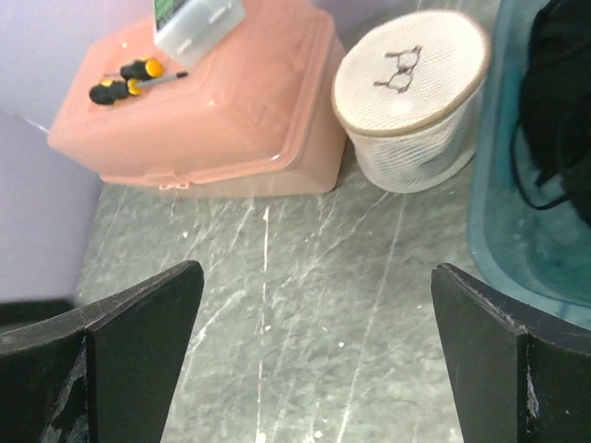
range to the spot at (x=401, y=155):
15 inches
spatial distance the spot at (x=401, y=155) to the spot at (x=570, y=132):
6 inches
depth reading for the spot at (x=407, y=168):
16 inches
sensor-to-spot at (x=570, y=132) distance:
13 inches
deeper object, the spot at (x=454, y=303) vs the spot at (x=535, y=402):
the spot at (x=454, y=303)
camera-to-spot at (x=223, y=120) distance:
16 inches
